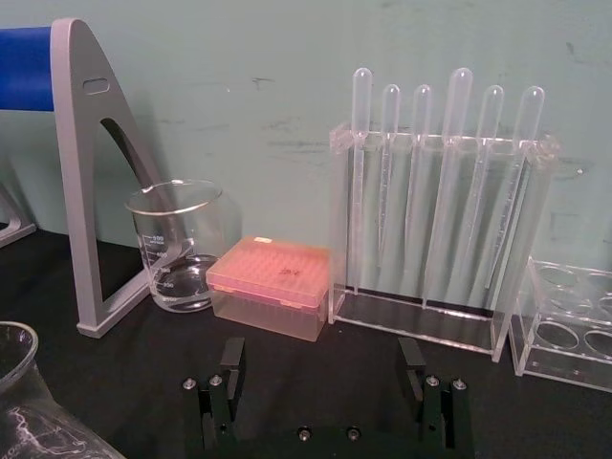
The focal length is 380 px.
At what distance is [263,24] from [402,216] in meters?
0.218

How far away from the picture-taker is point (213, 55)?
363 millimetres

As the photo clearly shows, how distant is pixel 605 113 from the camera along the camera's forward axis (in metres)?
0.279

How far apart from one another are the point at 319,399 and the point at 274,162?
0.753 feet

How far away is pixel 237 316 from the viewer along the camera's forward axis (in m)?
0.374

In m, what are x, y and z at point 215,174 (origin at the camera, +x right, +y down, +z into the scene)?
(-0.099, -0.062, 0.425)

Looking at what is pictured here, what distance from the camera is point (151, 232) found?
1.141ft

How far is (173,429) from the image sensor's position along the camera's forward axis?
0.897 ft

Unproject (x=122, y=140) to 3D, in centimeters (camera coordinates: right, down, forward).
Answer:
(-17.9, -8.9, 37.0)

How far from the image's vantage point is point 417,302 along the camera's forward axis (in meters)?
0.396

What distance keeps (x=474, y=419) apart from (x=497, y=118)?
23.1 cm

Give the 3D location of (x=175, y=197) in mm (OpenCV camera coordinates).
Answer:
(-140, -35, 412)

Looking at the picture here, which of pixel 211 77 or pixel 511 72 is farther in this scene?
pixel 211 77

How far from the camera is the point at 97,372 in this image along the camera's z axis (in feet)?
1.056

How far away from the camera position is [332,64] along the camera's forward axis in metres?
0.329

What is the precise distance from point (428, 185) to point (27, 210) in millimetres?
580

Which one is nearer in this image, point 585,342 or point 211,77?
point 585,342

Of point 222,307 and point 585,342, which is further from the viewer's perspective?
point 222,307

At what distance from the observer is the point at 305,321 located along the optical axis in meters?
0.343

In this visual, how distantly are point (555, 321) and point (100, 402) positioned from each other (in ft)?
1.254

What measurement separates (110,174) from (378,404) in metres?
0.413
